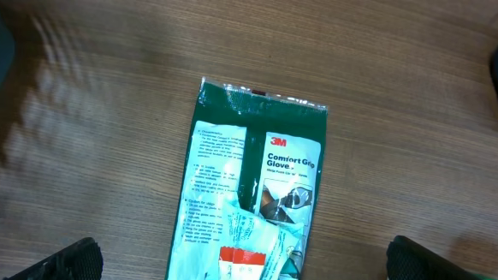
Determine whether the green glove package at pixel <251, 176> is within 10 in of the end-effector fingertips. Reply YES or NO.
YES

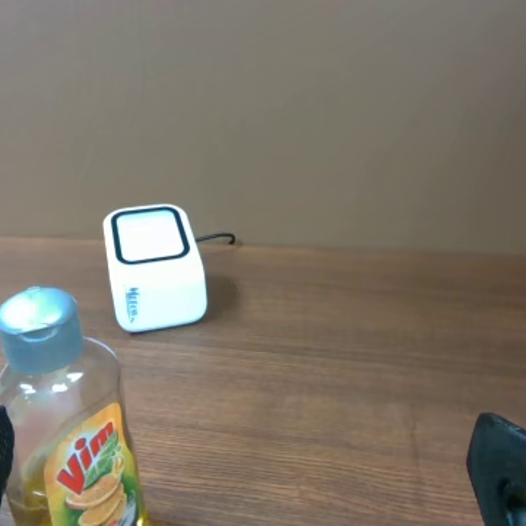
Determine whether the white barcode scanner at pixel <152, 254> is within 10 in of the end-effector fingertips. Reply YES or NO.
NO

